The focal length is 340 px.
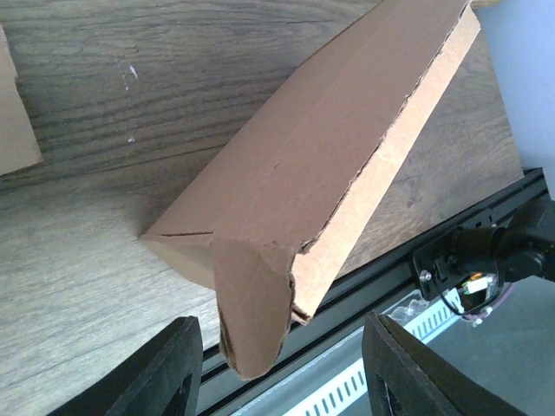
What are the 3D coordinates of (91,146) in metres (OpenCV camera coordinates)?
(-0.159, -0.054, 0.282)

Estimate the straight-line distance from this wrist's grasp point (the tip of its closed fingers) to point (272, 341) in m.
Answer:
0.008

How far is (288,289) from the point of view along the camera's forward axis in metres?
0.091

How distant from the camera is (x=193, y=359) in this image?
6.7 centimetres

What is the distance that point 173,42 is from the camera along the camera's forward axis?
0.325 meters

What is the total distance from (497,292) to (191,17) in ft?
1.797

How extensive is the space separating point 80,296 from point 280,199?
232 mm

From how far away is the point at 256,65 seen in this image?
1.205 feet

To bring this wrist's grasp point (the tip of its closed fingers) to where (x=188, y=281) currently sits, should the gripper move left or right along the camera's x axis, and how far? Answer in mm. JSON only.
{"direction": "left", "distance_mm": 85}

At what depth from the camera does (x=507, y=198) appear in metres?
0.580

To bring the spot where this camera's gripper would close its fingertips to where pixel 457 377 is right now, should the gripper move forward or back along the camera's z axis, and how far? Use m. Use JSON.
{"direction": "back", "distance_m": 0.036}

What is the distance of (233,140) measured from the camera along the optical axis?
321 mm

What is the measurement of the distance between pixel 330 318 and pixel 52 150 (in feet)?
1.020

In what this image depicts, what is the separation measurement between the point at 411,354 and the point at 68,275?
27.7 centimetres

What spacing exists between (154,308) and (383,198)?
0.299 meters

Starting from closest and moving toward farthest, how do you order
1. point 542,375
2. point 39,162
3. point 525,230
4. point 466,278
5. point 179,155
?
1. point 39,162
2. point 179,155
3. point 525,230
4. point 466,278
5. point 542,375

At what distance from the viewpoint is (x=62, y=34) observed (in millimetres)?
281

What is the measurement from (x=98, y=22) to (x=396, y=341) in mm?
348

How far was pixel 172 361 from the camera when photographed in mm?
71

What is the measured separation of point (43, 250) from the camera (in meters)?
0.258

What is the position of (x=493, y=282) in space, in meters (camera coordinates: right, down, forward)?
(0.316, 0.107, 0.499)

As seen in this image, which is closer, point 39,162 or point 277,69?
point 39,162

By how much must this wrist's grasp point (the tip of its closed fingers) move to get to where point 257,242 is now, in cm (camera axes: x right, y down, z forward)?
(-0.7, -2.5, 0.6)

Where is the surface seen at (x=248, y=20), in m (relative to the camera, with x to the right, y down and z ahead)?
(-0.036, -0.208, 0.369)

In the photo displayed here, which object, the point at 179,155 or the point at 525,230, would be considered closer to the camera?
the point at 179,155

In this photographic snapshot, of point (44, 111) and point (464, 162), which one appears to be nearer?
point (44, 111)

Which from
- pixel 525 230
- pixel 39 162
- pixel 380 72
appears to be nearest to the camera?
pixel 380 72
